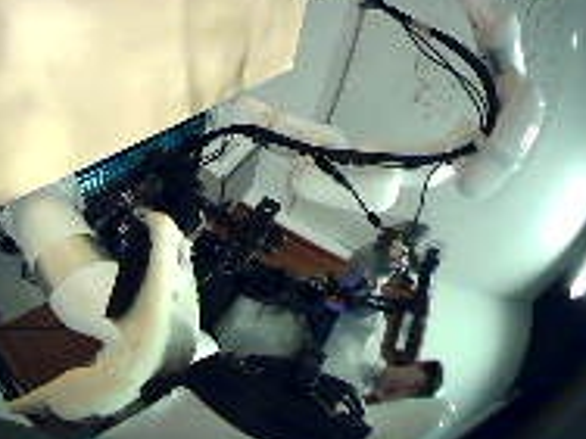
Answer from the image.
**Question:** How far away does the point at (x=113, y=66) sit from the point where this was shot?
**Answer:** Approximately 17.4 cm

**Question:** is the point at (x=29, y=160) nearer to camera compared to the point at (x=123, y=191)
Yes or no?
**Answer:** Yes

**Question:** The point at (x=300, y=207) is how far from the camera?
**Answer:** Approximately 185.8 cm

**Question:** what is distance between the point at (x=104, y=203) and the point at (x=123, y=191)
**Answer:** Approximately 4.6 cm

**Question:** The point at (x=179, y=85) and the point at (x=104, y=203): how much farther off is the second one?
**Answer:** Approximately 8.1 cm

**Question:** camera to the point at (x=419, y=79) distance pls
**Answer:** Approximately 100.4 cm

